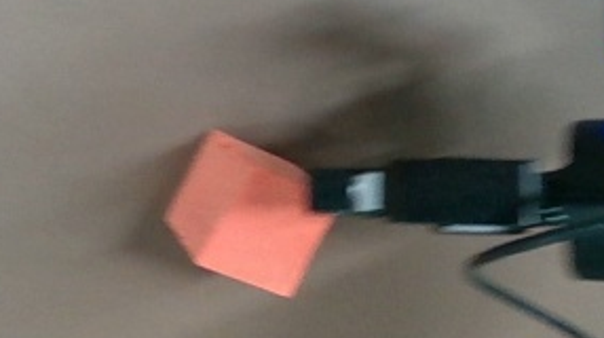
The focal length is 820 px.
(1) how wide the block @ 239,214 is?
Solution: 8.2 centimeters
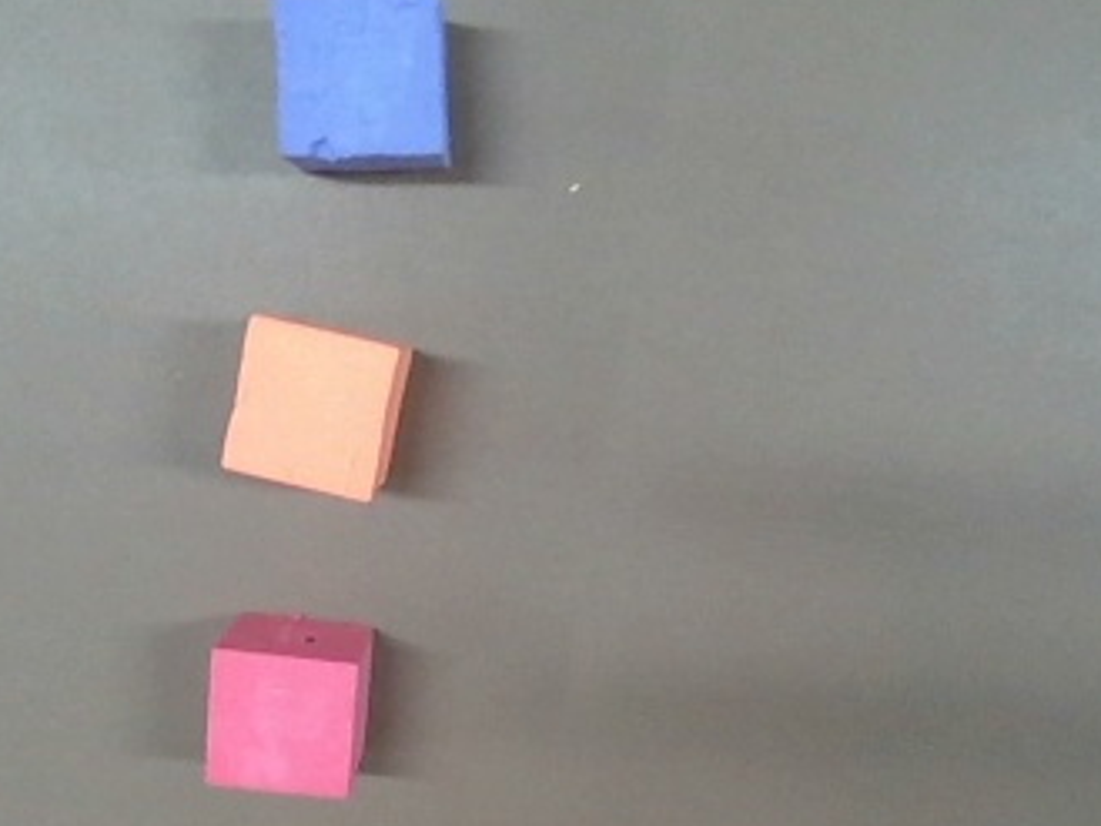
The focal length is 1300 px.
(2) how wide the orange block is?
Solution: 6.1 centimeters
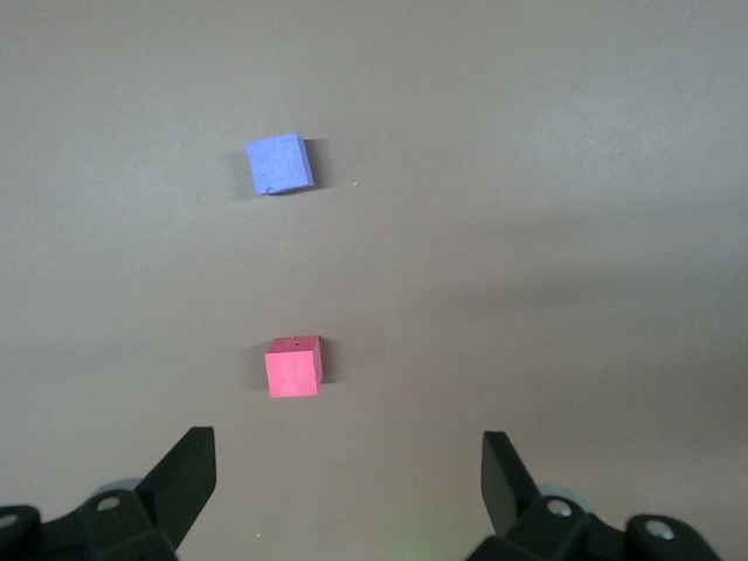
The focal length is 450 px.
(3) how wide the red-pink cube is?
Solution: 6.6 centimeters
